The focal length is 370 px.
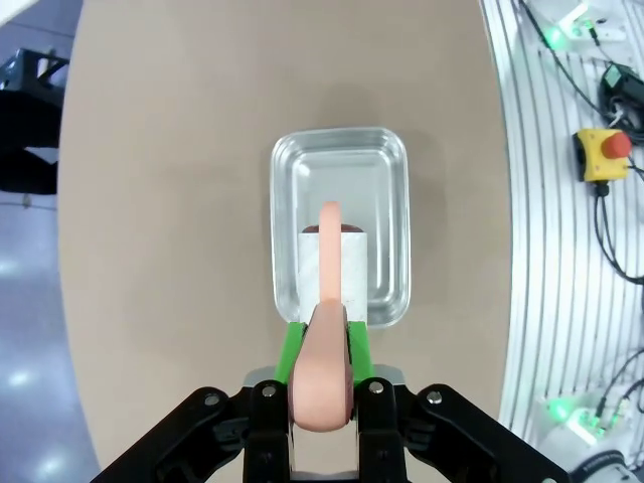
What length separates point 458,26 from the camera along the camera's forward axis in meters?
0.354

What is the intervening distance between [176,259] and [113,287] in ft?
0.359

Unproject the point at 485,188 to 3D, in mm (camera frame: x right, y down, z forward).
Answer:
(178, -63, 364)

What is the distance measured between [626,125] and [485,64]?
1.133 feet

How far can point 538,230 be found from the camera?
0.495 metres

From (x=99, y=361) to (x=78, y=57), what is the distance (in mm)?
459

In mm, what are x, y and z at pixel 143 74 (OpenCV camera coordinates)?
(-234, -228, 408)

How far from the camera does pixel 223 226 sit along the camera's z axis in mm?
402

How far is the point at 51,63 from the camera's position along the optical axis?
3.817 feet

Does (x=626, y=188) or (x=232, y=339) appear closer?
(x=232, y=339)

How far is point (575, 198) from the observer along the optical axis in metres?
0.482

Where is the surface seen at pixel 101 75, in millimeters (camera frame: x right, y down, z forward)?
(-314, -245, 417)

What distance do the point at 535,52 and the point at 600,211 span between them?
0.285m

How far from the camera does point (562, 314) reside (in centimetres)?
49.3

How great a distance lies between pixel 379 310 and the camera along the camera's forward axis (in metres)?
0.347

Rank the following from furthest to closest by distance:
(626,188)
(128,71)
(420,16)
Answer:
(626,188), (128,71), (420,16)

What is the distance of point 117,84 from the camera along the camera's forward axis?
1.357 feet

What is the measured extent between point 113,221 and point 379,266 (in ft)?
1.107

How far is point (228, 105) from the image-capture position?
39.5 centimetres

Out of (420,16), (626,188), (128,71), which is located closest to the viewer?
(420,16)

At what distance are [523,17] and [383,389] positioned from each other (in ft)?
2.156

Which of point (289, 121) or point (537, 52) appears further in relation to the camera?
point (537, 52)
